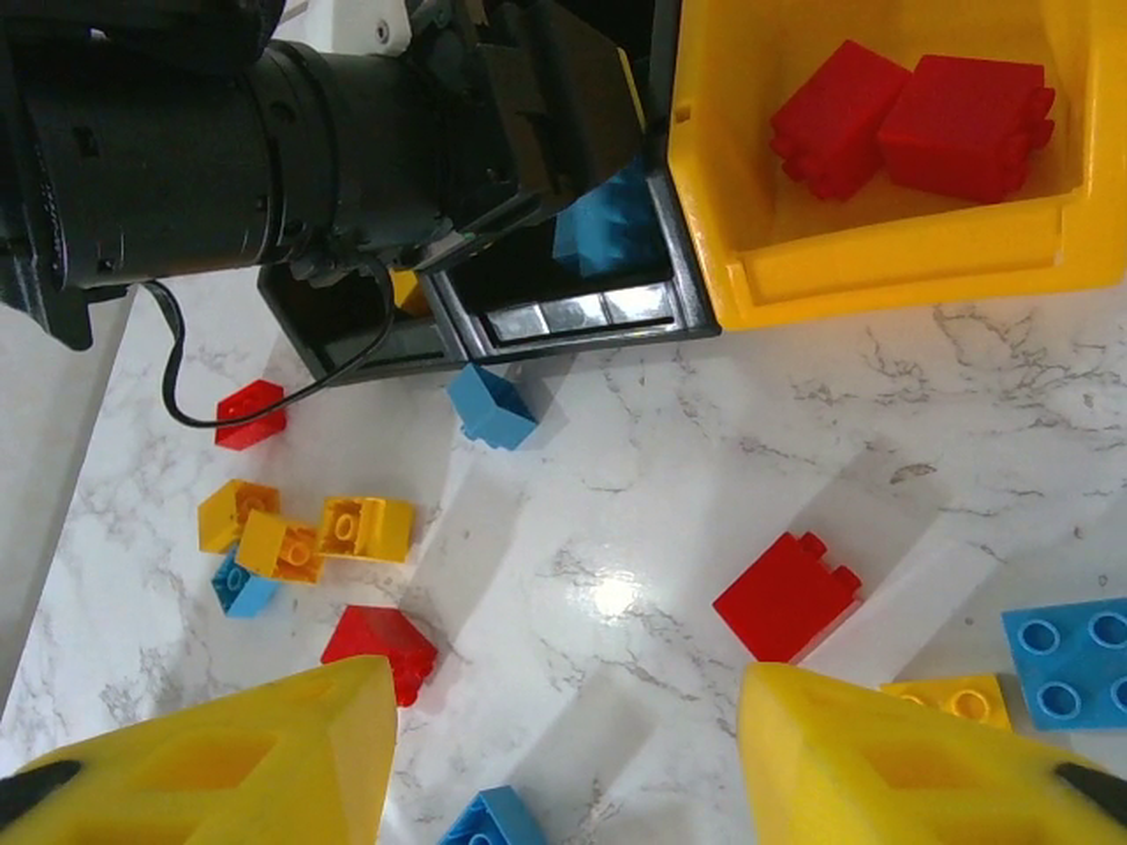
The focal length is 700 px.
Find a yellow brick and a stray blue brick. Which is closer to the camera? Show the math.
Yellow brick: at (224, 511), depth ~ 41.5 cm
Stray blue brick: at (1066, 646), depth ~ 18.3 cm
Compare the depths: 18.3 < 41.5
Answer: stray blue brick
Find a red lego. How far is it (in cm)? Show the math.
Pixel: (784, 606)
Endpoints: (745, 643), (826, 565)
Apparent size = sqrt((826 - 745)**2 + (643 - 565)**2) = 112 px
Physical size ~ 3.8 cm
Depth = focal length * physical size / apparent size = 700 * 3.8 / 112 = 23.8 cm
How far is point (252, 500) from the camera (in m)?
0.423
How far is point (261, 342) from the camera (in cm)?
50.4
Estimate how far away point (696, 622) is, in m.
0.265
